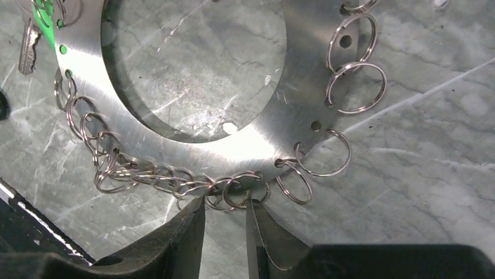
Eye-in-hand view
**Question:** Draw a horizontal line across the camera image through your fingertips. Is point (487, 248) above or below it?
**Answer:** below

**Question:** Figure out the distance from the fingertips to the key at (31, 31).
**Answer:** 13.8 cm

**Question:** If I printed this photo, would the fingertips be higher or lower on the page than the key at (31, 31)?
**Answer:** lower

